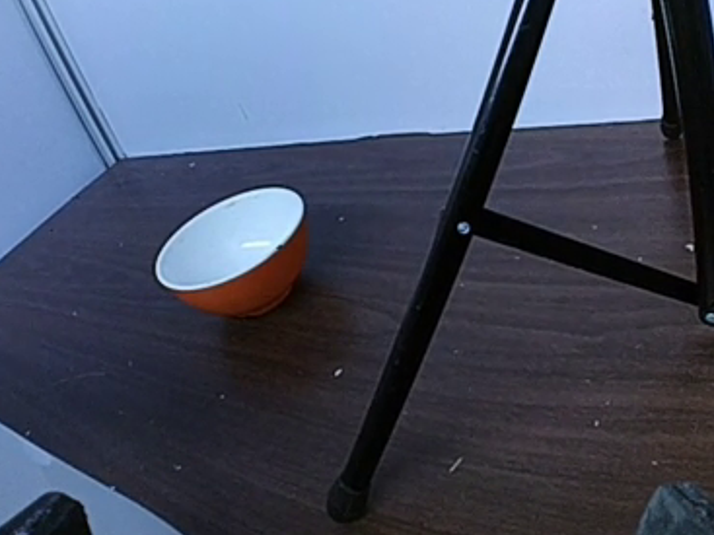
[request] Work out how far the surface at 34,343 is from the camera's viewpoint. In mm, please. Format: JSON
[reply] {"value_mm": 561}
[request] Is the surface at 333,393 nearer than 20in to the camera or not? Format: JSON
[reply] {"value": true}
